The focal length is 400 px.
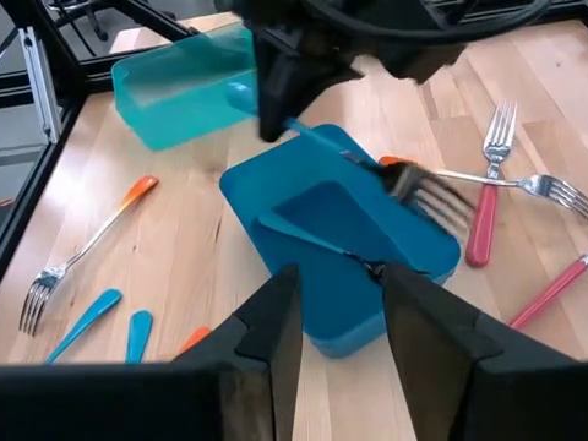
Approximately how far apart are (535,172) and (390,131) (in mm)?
155

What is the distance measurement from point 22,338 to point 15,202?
184 mm

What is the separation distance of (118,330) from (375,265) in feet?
0.775

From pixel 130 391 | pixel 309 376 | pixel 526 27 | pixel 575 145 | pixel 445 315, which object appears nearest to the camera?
pixel 130 391

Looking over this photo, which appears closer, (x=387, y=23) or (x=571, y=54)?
(x=387, y=23)

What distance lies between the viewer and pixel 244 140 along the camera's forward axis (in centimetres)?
48.5

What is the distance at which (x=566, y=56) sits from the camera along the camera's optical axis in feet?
1.603

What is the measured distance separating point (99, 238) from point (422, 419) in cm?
41.8

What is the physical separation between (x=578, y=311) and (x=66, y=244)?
1.586 feet

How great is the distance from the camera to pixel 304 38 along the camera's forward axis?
0.224m

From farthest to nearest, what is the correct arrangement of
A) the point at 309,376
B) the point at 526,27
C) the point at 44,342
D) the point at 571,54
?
the point at 526,27
the point at 571,54
the point at 44,342
the point at 309,376

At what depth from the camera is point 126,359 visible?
334 millimetres

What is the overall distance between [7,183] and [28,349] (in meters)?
1.743

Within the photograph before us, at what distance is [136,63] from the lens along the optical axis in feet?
1.753

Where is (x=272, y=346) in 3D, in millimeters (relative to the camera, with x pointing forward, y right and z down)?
(64, -3, 20)

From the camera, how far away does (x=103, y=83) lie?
60.6 cm

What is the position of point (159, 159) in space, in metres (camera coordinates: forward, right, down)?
(0.488, -0.164, -0.074)

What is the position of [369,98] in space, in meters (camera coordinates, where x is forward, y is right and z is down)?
(0.496, 0.095, -0.153)

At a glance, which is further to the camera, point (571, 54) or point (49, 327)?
point (571, 54)

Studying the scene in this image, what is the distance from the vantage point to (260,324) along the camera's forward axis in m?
0.071

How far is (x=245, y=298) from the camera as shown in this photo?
0.355 metres

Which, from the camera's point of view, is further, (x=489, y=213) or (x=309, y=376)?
(x=489, y=213)

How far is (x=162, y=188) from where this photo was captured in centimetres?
45.7
